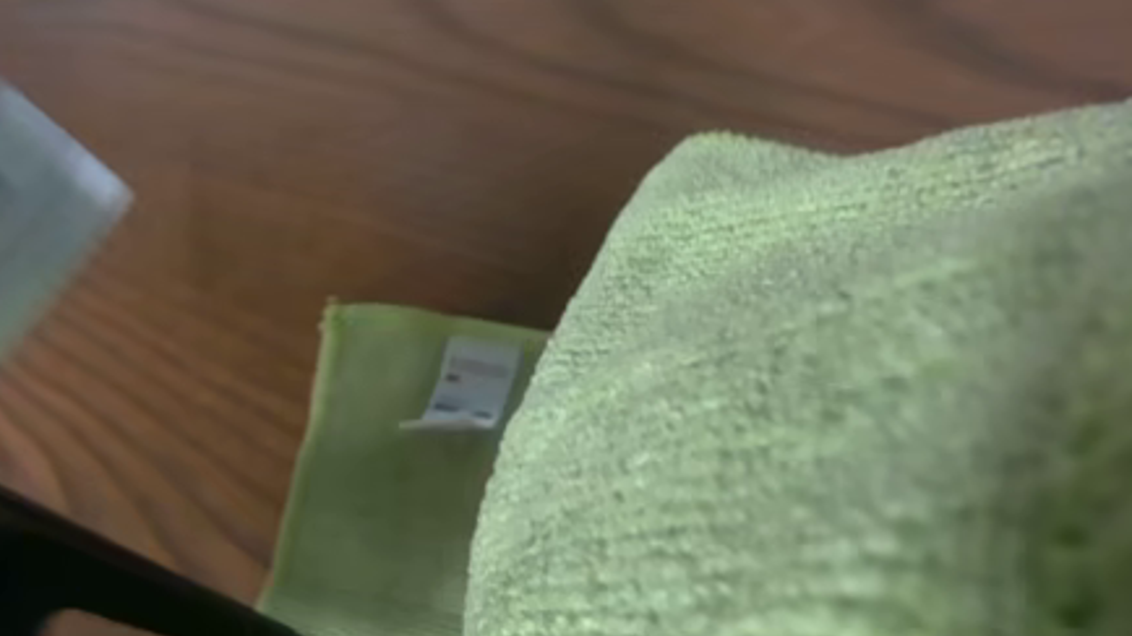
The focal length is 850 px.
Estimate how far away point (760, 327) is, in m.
0.08
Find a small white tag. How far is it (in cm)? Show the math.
Pixel: (481, 363)
Edge pixels: (447, 428), (496, 342)
Apparent size = √((496 - 447)² + (428 - 342)²) = 99 px
Actual size ≈ 2.9 cm
Distance = focal length × actual size / apparent size = 850 × 2.9 / 99 = 24.9 cm
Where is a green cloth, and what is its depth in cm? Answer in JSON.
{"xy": [864, 543], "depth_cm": 6.4}
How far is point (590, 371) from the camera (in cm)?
9.8
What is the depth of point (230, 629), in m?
0.17
